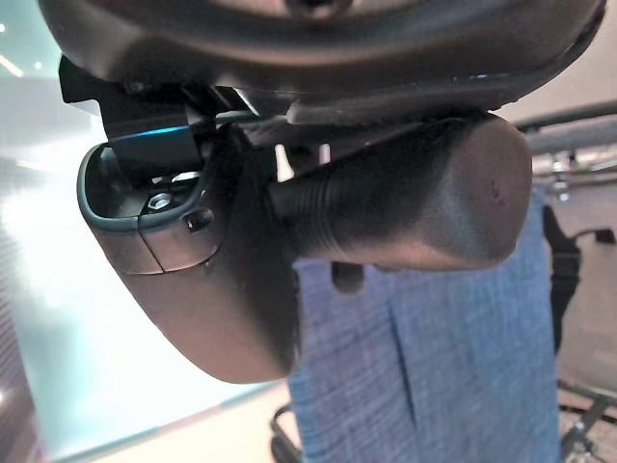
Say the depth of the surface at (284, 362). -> 3.4 in
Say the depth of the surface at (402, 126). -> 2.6 in
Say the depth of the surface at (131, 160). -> 2.2 in
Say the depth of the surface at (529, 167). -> 2.6 in
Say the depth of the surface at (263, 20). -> 1.5 in
